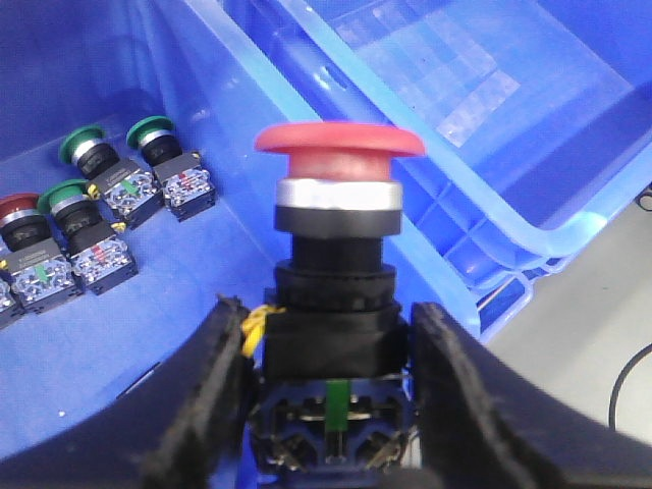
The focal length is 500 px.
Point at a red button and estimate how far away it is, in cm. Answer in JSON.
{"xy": [338, 143], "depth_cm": 10.2}
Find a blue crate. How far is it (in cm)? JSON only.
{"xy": [184, 61], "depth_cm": 32.9}
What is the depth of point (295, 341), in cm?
10.3
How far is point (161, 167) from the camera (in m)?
0.38
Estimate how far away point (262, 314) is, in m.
0.11
